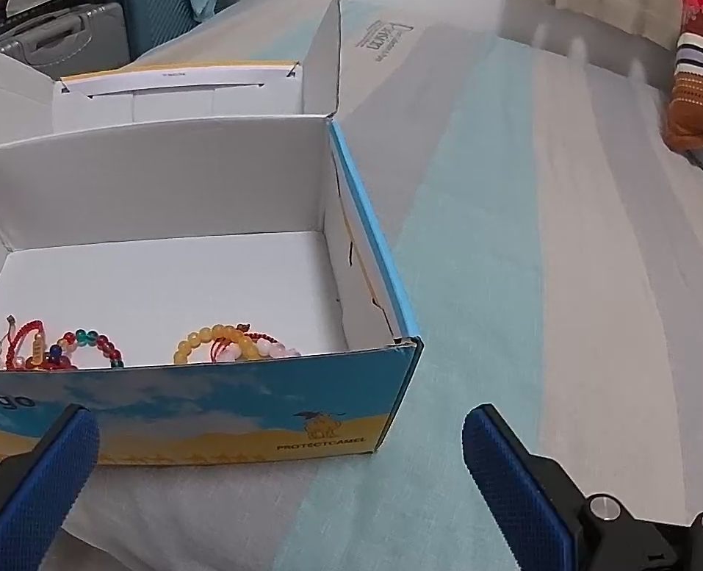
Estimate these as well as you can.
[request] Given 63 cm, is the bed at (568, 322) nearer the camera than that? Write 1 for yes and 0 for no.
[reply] 1
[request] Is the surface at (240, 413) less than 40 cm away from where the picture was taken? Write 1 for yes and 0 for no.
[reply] 1
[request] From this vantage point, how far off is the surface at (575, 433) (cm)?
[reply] 29.8 cm
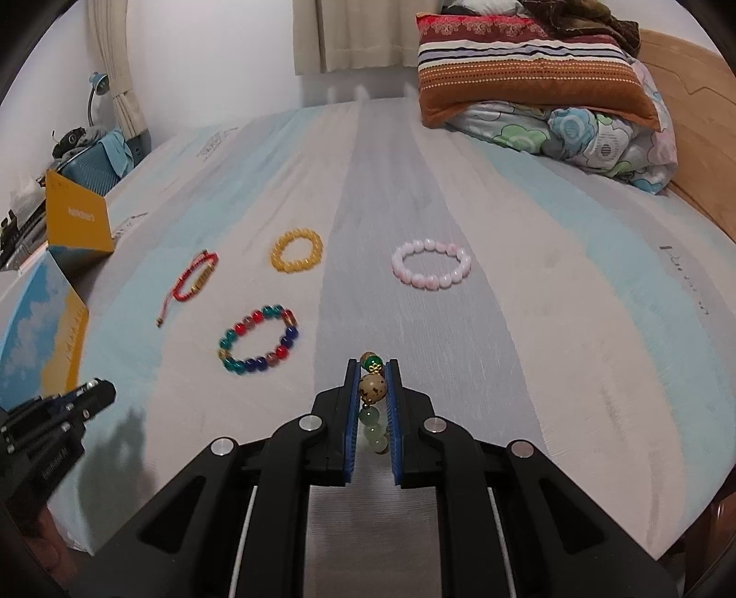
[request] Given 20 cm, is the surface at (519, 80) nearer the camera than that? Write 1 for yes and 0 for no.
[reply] 0
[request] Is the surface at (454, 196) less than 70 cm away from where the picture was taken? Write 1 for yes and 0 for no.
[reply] 1
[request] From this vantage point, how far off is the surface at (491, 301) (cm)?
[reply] 22.6 cm
